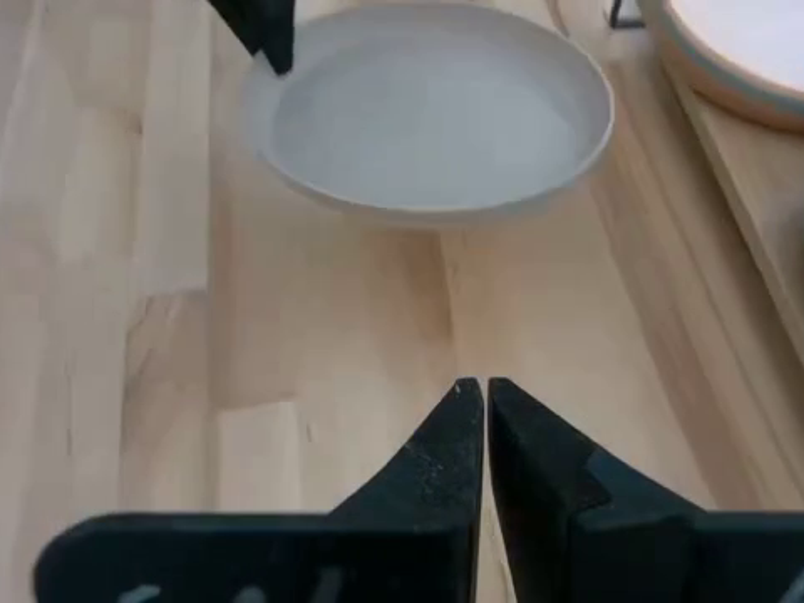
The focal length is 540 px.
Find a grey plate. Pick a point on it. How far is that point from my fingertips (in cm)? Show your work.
Where the fingertips would meet: at (490, 397), depth ≈ 10.9 cm
Grey plate: at (432, 116), depth ≈ 28.9 cm
Forward = object depth - fingertip depth = 28.9 - 10.9 = 18.0 cm
Right of the fingertips ≈ -1.3 cm
Down from the fingertips ≈ -11.9 cm
Straight-line distance = sqrt(forward^2 + right^2 + down^2) = sqrt(18.0^2 + (-1.3)^2 + (-11.9)^2) = 21.6 cm
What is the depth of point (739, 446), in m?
0.289
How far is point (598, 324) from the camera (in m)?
0.318
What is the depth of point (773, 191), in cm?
30.8
